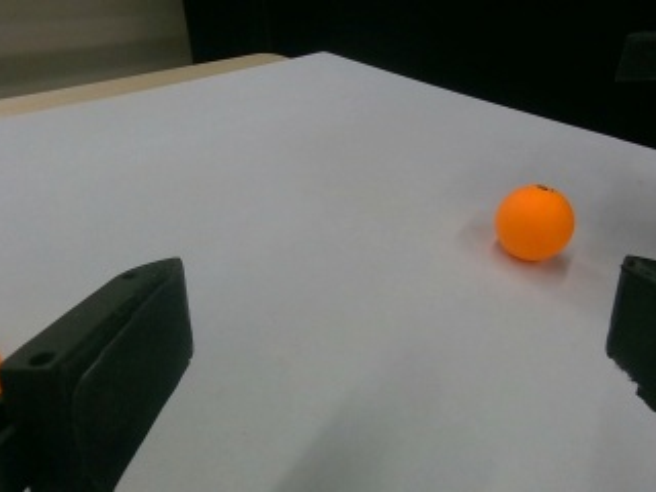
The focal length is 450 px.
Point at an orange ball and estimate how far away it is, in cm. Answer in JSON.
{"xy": [536, 220], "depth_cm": 22.1}
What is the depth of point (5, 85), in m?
1.221
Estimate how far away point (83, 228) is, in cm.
22.9
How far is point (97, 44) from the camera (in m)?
1.358
